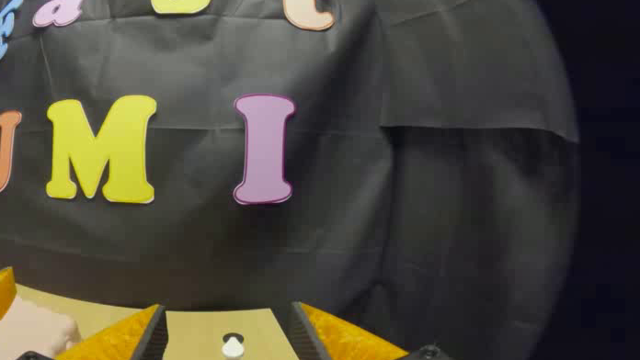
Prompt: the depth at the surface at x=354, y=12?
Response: 888 millimeters

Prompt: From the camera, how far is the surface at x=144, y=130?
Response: 661 millimeters

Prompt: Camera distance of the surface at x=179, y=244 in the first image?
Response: 709 millimeters

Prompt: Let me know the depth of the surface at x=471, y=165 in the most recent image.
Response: 769 millimeters

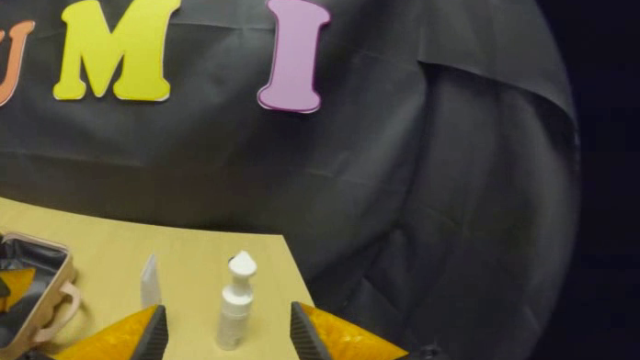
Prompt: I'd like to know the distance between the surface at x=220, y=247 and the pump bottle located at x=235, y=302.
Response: 385 millimeters

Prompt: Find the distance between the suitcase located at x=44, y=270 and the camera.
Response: 382 millimeters

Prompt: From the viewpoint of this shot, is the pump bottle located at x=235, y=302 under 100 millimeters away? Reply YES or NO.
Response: NO

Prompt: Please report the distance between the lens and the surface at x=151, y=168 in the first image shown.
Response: 674 millimeters

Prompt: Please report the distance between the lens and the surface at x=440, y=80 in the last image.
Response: 872 millimeters

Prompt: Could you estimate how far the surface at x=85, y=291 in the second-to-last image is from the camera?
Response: 602 millimeters

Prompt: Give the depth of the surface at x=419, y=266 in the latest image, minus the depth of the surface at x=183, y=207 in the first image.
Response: 193 millimeters

